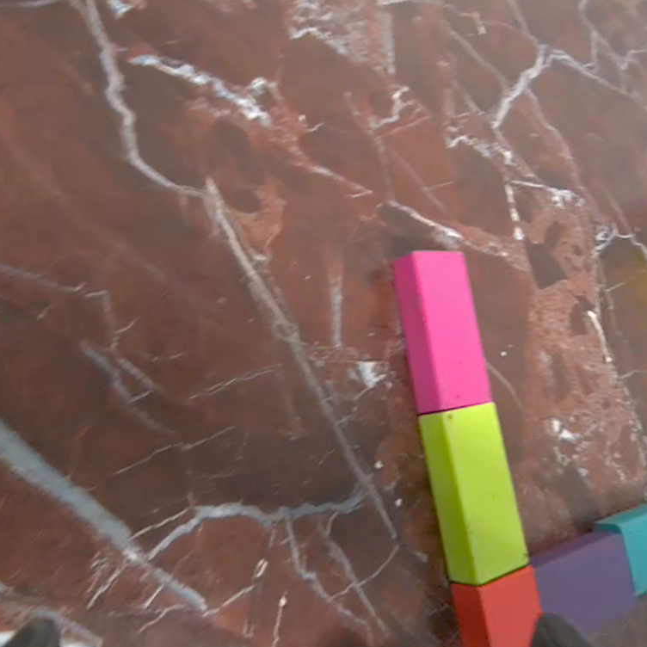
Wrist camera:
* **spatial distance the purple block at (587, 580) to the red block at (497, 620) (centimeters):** 5.5
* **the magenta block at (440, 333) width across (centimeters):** 3.1
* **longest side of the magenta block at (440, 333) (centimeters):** 5.9
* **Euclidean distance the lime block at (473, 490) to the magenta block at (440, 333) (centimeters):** 5.7
